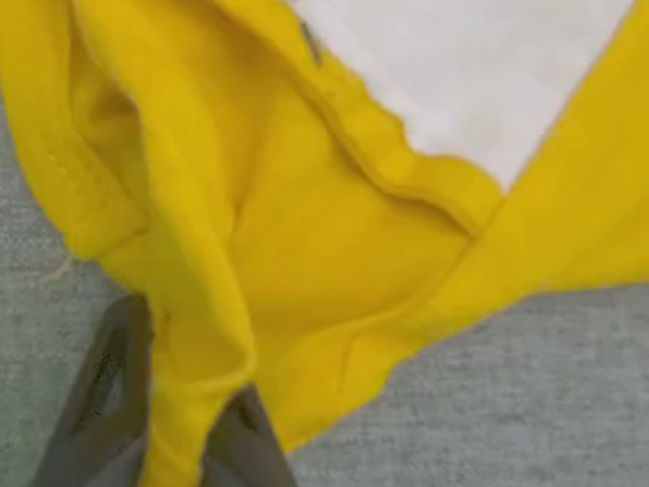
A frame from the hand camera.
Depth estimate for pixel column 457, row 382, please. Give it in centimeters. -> about 11.1 centimeters
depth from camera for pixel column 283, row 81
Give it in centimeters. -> about 10.6 centimeters
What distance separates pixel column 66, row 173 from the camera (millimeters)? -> about 97 millimeters
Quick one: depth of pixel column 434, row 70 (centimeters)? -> about 11.1 centimeters
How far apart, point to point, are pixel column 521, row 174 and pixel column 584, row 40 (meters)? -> about 0.024 meters
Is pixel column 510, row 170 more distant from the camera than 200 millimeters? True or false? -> false
